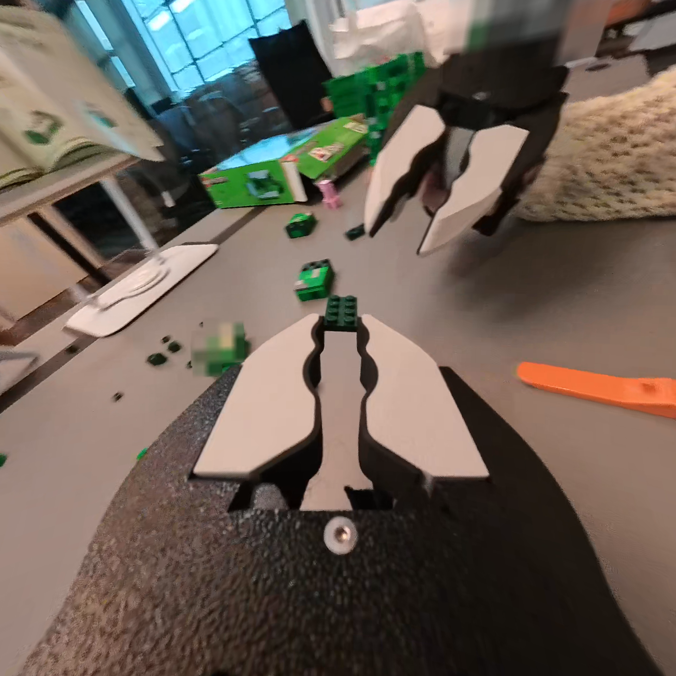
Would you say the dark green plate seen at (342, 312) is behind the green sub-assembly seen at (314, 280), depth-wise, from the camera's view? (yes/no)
No

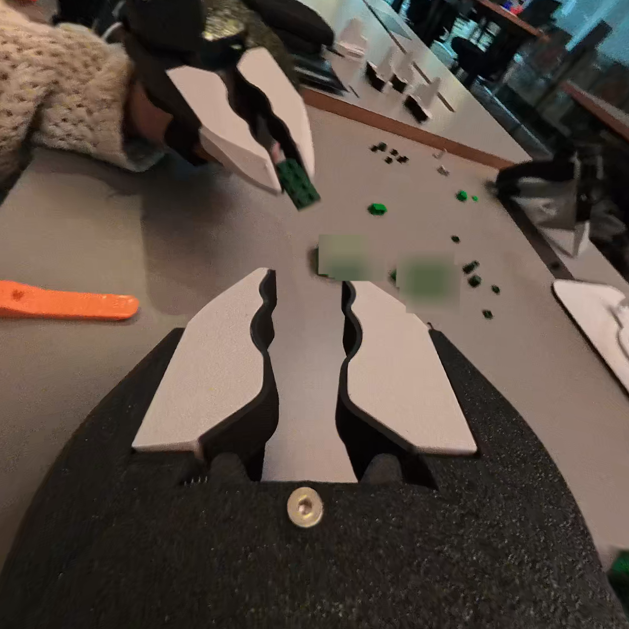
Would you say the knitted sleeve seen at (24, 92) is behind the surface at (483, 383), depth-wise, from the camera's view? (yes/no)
Yes

